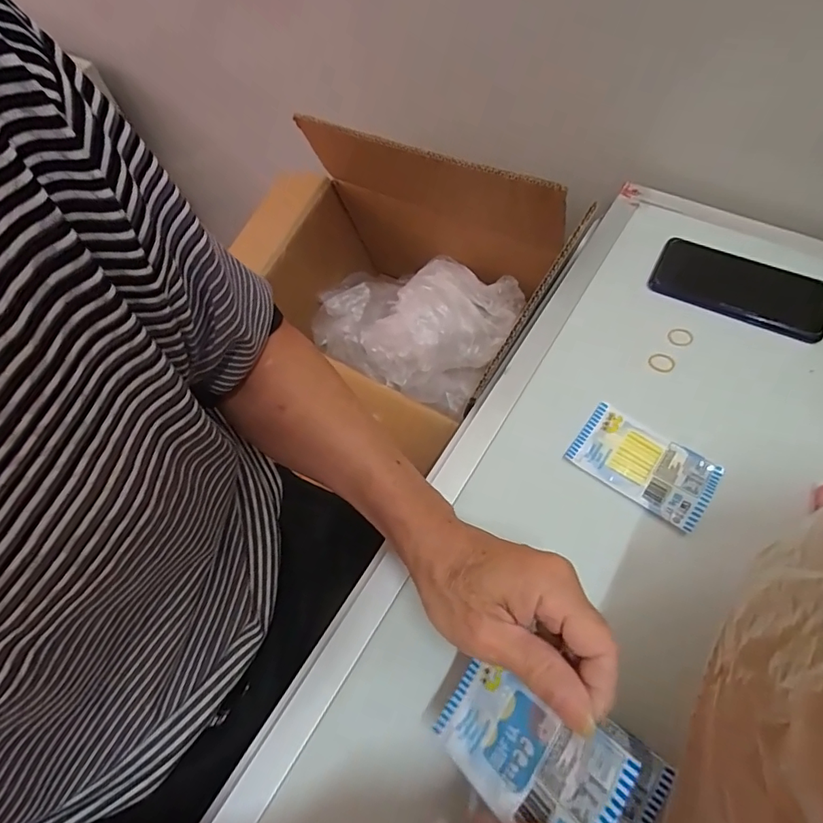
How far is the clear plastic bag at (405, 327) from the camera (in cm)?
72.3
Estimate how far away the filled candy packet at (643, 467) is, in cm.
38.9
